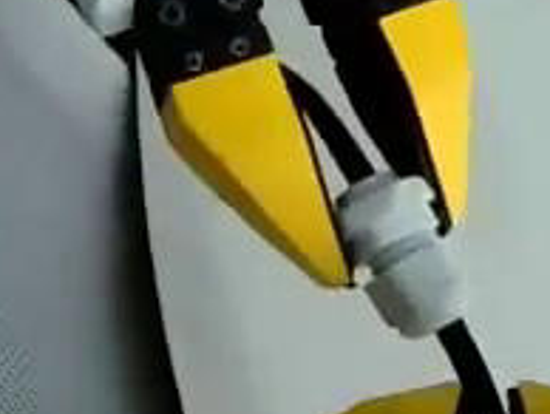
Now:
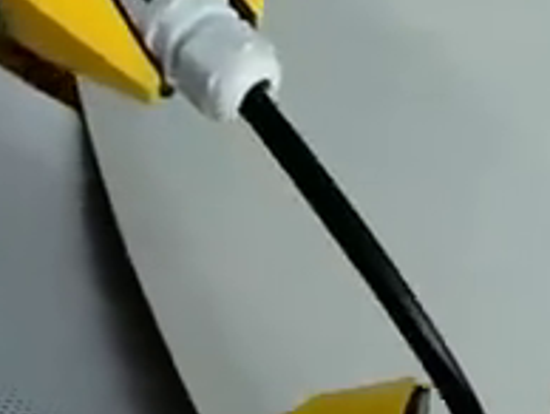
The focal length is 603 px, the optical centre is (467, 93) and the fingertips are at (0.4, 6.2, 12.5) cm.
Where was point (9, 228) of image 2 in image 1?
[37, 191]
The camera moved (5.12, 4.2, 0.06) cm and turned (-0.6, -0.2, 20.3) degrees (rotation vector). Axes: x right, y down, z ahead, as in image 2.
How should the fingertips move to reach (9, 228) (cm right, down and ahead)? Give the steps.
In image 1: (37, 191)
Lens distortion: too large to triangulate
Depth ≈ 22.6 cm
Right of the camera ≈ -22.3 cm
Down from the camera ≈ 6.5 cm
Offset = (right, down, depth) − fingertips = (-22.3, 6.5, 22.6) − (0.4, 6.2, 12.5) = (-22.7, 0.3, 10.1) cm
Between the fingers? no
